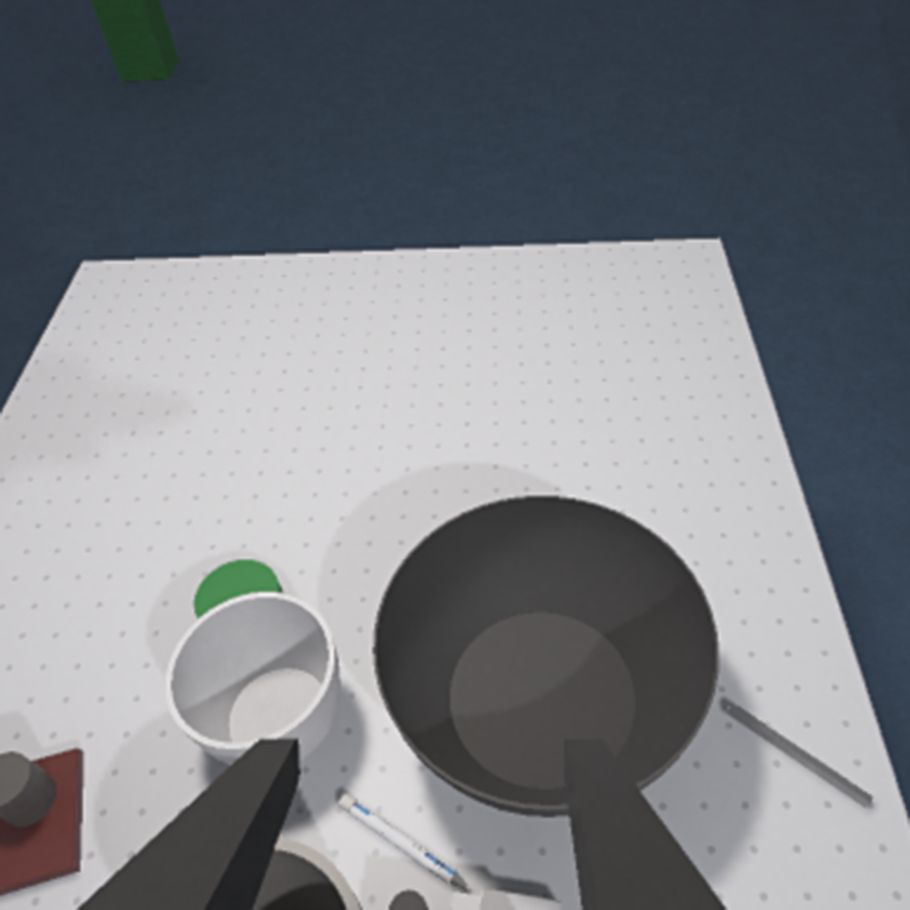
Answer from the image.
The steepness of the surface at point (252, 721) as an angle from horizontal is 0°.
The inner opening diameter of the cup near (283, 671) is 84 millimeters.
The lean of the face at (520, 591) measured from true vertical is 34°.
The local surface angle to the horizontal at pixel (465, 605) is 59°.
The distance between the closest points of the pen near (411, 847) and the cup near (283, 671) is 30 millimeters.
